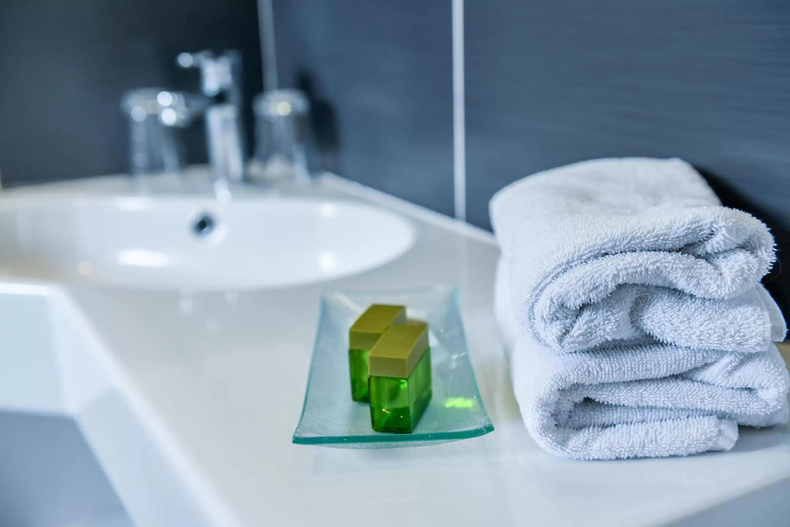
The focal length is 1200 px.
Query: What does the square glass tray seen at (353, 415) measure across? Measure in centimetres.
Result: 10.5
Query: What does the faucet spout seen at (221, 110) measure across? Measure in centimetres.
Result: 4.1
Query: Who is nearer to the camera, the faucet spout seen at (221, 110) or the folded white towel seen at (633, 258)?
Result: folded white towel
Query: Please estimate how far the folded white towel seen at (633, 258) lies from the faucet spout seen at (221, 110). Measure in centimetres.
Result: 81.0
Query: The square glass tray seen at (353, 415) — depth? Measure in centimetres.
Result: 72.5
